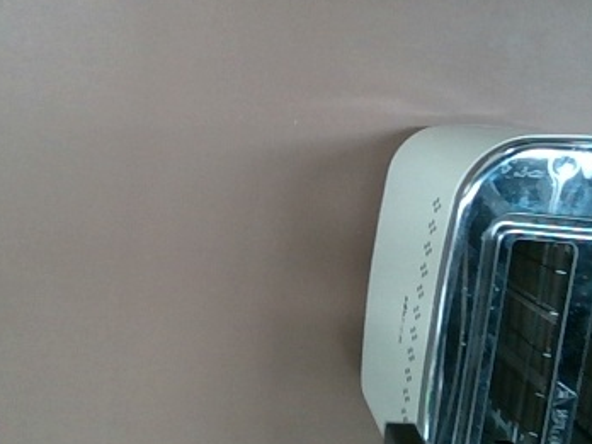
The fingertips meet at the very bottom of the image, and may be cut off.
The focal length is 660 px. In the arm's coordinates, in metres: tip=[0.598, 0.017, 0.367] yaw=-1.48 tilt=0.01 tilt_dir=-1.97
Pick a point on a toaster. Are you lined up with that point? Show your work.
Toaster: at (543, 266)
Where the gripper would land: (215, 215)
Error right in the image ~ 0.186 m
Error up in the image ~ -0.008 m
Image right, in the arm's axes = (cos(yaw), sin(yaw)) = (cos(-1.48), sin(-1.48)) = (0.091, -0.996)
Image up, in the arm's axes = (-sin(yaw), cos(yaw)) = (0.996, 0.091)
Move = error right * image right + error up * image up = 0.186 * (0.091, -0.996) + (-0.008) * (0.996, 0.091) = (0.009, -0.186) m
New position = tip + move = (0.598, 0.017) + (0.009, -0.186) = (0.607, -0.169) m
Length of the move = sqrt(0.009**2 + (-0.186)**2) = 0.186 m
Lined up (within 0.02 m)? 0.186 >= 0.02, so no
